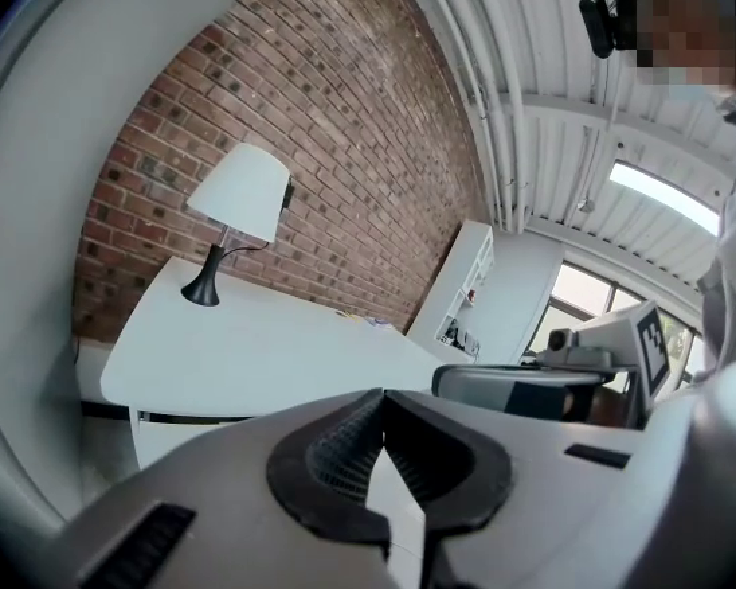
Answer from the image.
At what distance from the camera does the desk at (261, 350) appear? 407 millimetres
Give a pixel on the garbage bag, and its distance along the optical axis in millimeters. No garbage bag in view, so I can't say.
